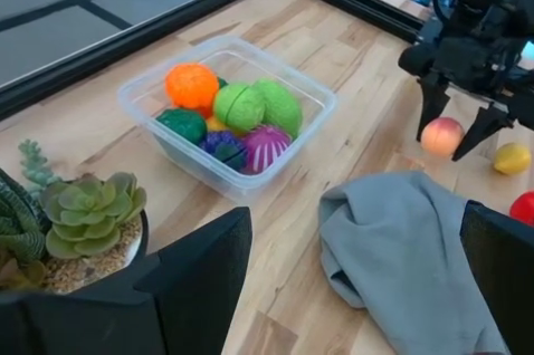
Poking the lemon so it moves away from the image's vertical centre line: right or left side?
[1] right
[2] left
2
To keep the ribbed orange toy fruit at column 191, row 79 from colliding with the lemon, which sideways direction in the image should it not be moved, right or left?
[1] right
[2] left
1
